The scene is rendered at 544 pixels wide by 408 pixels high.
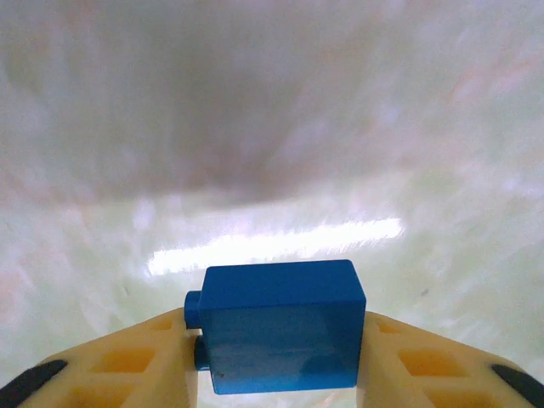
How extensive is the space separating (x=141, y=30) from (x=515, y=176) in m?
0.167

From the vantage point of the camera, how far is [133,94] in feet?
0.406

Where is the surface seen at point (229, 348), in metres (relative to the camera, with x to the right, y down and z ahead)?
(-0.011, 0.036, 0.083)

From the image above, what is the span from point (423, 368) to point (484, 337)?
5.60 inches

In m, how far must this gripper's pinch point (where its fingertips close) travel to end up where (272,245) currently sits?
0.056

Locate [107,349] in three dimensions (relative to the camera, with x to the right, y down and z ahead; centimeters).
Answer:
(-3.5, 3.1, 7.0)

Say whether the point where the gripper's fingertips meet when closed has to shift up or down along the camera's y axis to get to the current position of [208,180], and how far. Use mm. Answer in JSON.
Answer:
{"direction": "up", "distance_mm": 39}

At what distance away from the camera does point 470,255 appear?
16.1 cm

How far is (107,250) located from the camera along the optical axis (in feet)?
0.469

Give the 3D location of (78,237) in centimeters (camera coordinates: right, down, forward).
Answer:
(-8.2, 1.4, 14.0)

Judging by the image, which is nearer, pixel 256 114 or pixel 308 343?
pixel 308 343

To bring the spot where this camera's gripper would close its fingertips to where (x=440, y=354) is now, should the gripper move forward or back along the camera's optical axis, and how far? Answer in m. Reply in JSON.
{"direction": "back", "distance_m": 0.026}

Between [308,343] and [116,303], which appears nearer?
[308,343]

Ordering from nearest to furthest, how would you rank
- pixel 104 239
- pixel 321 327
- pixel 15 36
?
1. pixel 321 327
2. pixel 15 36
3. pixel 104 239

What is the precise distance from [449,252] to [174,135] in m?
0.136

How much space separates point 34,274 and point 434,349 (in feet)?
0.511

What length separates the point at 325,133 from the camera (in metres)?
0.135

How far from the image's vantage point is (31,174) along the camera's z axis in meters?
0.130

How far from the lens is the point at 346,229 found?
0.150m

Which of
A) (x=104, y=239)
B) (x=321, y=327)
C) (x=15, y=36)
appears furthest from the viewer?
(x=104, y=239)

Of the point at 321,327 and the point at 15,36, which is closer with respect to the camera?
the point at 321,327

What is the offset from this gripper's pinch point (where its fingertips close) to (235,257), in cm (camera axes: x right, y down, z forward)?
(-1.8, -0.5, 5.5)

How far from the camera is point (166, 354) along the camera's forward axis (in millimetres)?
67

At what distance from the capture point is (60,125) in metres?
0.125

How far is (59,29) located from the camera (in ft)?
0.375

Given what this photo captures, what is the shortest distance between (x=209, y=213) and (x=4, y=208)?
0.267ft

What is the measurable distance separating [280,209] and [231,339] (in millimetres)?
71
